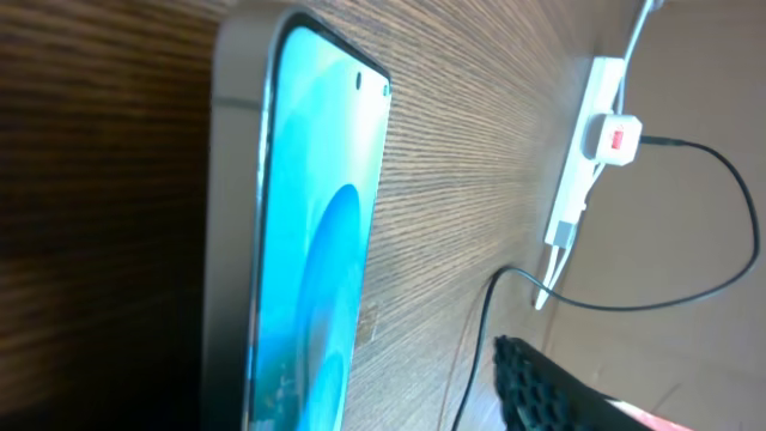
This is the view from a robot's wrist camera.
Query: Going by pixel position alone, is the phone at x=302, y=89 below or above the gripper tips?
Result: above
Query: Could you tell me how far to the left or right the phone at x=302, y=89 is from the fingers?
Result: 1.1 cm to the left
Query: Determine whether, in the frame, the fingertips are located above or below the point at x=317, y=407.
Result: above
